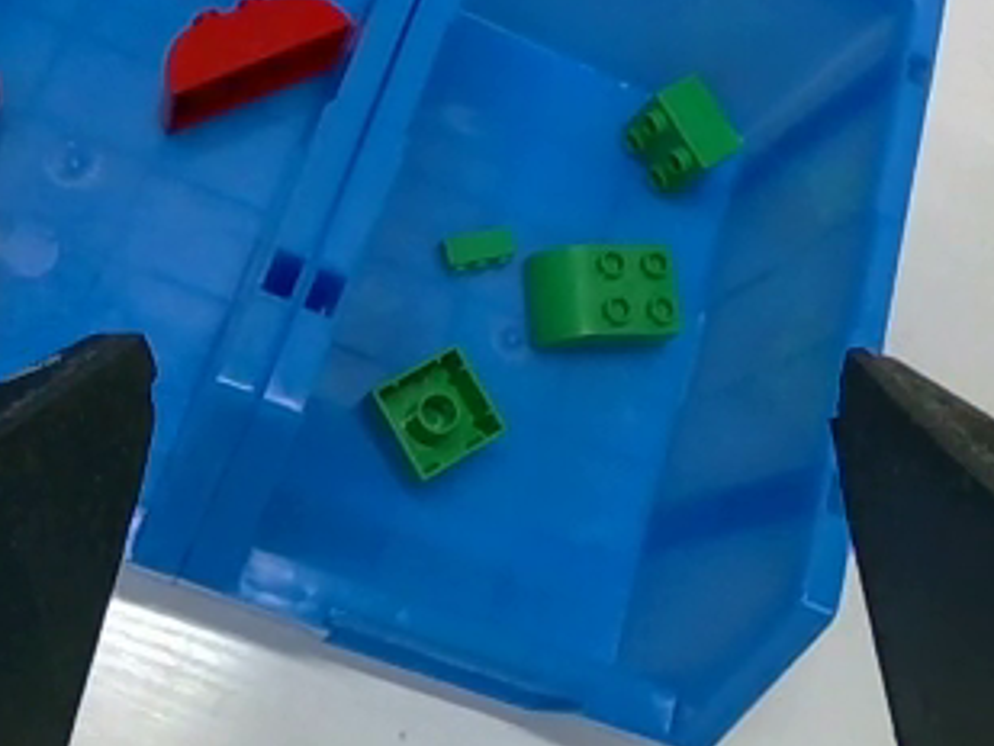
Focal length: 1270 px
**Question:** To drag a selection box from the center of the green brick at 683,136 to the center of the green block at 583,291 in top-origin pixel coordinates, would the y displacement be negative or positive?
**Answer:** Positive

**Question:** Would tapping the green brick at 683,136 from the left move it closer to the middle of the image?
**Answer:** No

